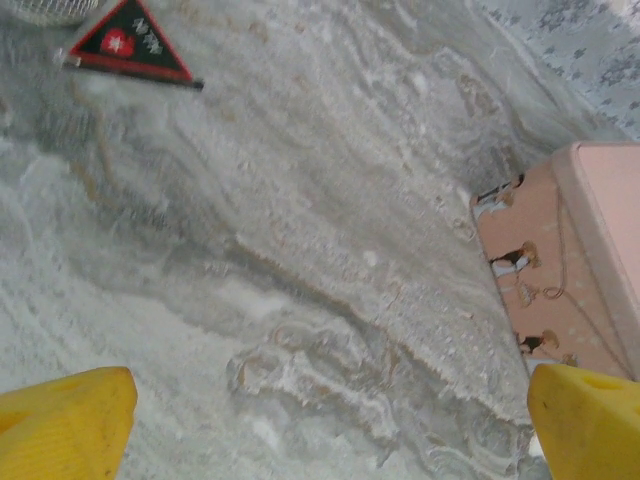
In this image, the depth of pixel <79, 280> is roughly 17.0 centimetres.
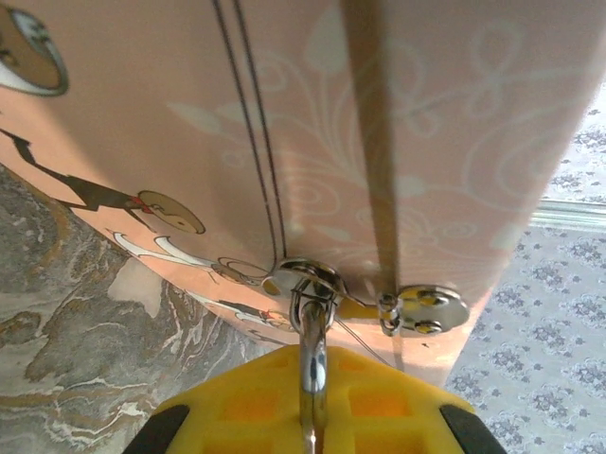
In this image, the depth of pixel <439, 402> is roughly 6.4 centimetres.
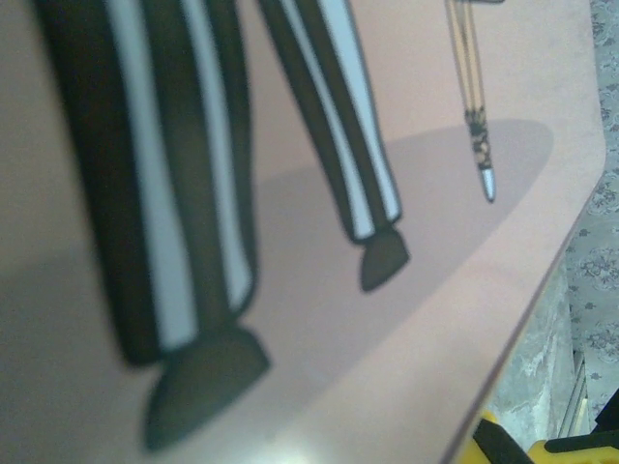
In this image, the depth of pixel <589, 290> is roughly 57.4 centimetres.
